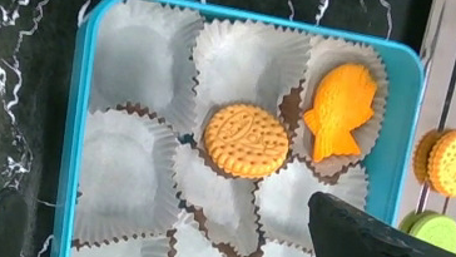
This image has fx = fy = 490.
hey, in this photo is the paper cup at <130, 179> on the left or right side of the blue tin at <406, 148>?
Answer:
left
If the gripper moves 8 inches straight forward, do its fingertips undershoot the position level with the blue tin at <406, 148>?
Answer:
nope
